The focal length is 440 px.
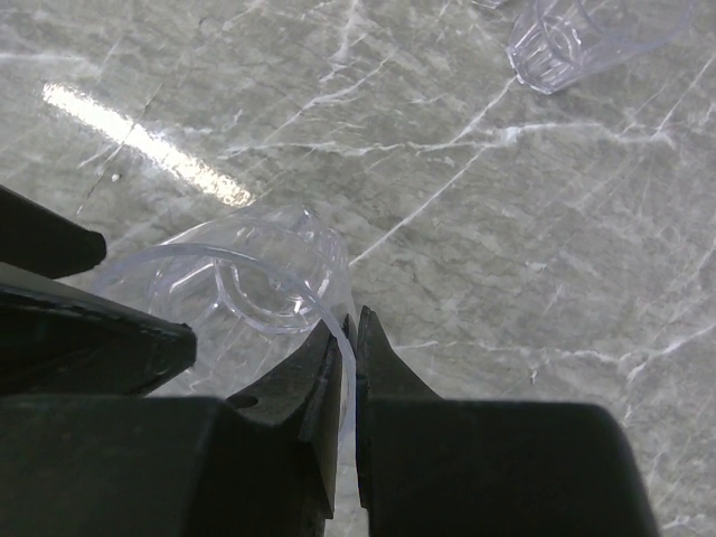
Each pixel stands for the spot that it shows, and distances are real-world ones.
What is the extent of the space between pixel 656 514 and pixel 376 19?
0.448m

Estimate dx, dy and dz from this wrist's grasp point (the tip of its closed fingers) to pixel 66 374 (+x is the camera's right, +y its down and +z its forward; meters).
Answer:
(-0.064, 0.007, -0.048)

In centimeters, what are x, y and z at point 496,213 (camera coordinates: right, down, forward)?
(9.9, -4.0, 33.4)

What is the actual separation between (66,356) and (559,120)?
359 mm

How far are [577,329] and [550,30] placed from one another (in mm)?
238

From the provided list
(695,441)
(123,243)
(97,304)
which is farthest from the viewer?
(695,441)

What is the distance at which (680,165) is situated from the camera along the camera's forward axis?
36.7 centimetres

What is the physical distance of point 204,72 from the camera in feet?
0.975

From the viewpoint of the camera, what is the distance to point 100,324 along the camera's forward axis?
102 millimetres

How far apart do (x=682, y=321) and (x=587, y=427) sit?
416 millimetres

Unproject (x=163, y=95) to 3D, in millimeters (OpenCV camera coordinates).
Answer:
(-135, -114, 292)

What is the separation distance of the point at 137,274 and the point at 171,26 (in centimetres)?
16.8

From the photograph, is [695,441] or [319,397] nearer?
[319,397]

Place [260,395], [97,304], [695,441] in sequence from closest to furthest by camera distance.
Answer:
[260,395] < [97,304] < [695,441]

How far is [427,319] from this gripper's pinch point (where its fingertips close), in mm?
182

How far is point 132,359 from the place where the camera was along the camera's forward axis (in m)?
0.116

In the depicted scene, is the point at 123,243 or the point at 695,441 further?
the point at 695,441

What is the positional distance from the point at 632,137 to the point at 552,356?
0.631 feet

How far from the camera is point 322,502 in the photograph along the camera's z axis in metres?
0.081

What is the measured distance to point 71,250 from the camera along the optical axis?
157mm

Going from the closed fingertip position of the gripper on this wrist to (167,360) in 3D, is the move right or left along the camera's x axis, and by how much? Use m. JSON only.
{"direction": "left", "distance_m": 0.052}

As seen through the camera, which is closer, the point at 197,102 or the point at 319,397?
the point at 319,397

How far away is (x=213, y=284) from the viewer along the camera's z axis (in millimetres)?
294

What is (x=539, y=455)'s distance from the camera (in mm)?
31

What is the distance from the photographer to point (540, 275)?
0.340m

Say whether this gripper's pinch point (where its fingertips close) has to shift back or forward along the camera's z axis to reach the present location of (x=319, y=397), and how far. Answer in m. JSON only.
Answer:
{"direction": "back", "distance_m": 0.071}

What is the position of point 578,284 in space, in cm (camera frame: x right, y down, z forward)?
(16.8, 1.5, 34.7)
